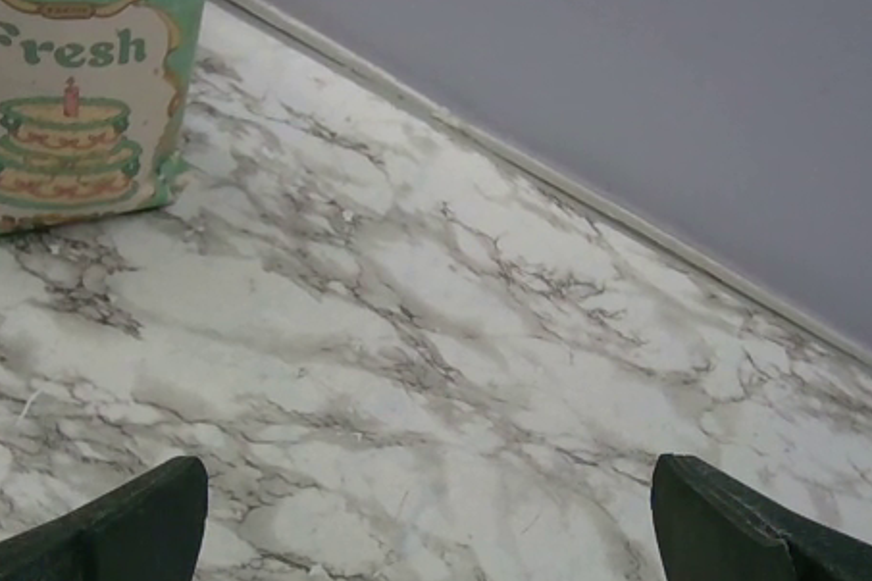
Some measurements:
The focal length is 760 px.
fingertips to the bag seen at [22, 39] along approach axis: 0.291 metres.
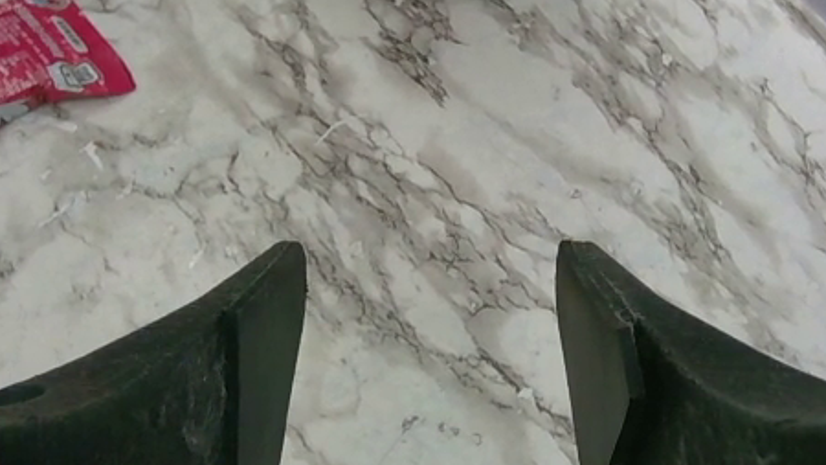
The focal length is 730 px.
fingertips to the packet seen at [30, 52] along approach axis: 0.228 metres.
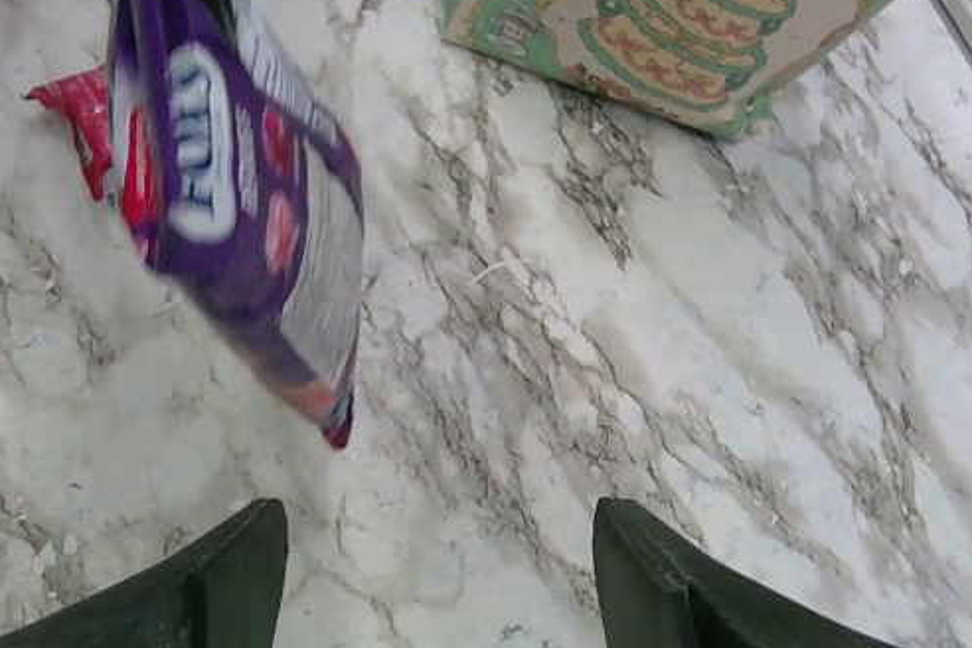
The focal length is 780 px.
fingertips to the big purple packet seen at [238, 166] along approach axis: 0.059 metres.
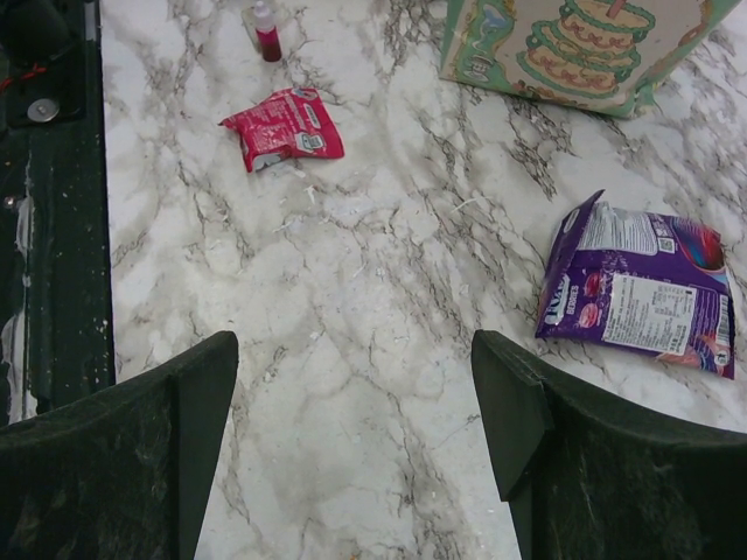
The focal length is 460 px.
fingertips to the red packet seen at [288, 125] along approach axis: 0.289 metres.
